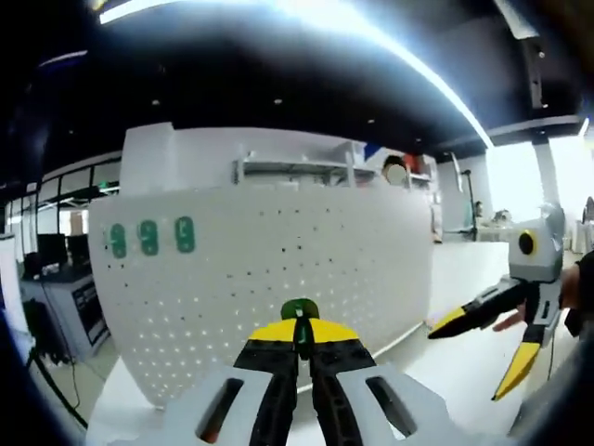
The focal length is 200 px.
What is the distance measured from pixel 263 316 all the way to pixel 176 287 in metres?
0.13

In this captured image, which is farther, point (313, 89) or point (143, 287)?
point (313, 89)

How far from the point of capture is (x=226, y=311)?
9.32 inches

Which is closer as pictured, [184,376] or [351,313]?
[184,376]

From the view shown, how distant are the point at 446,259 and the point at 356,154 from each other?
236.8 cm

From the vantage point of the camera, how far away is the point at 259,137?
269.5cm

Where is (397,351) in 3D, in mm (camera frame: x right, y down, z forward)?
(227, 293, 352)

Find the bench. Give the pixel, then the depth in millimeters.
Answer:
[445,357], 270 millimeters

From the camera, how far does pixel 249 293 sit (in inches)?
9.86

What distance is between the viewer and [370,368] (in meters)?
0.05

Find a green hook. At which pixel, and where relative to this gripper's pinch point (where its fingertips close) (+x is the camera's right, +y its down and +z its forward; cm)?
(299,309), offset (0.2, 0.2, -0.7)

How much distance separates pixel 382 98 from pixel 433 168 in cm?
310.4

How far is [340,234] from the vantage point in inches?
12.30

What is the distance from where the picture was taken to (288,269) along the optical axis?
0.902ft

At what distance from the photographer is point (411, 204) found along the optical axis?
0.40 metres

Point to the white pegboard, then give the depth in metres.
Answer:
[278,269], 0.269 metres

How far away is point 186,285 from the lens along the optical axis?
0.21 m

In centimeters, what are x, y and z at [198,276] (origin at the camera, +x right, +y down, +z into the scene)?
(-13.1, 6.4, 22.3)

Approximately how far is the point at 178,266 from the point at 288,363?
21.2cm
